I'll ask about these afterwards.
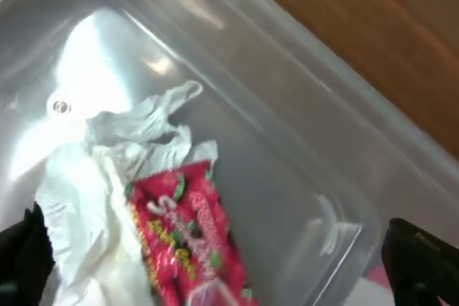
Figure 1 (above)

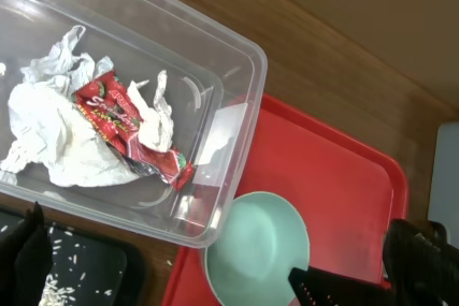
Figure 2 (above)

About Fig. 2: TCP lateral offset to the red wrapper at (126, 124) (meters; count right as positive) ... -0.087
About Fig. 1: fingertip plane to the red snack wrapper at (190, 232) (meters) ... 0.073
